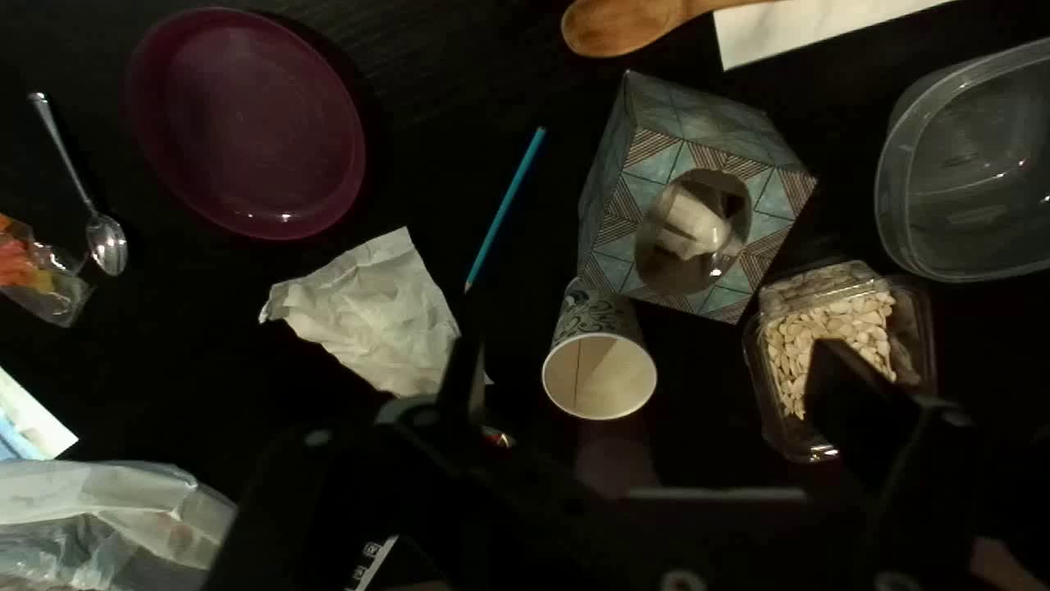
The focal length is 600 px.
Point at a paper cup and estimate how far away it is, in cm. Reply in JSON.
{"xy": [598, 373], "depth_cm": 52.6}
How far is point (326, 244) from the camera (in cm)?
55.3
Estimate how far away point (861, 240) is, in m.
0.506
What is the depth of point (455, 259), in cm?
54.9
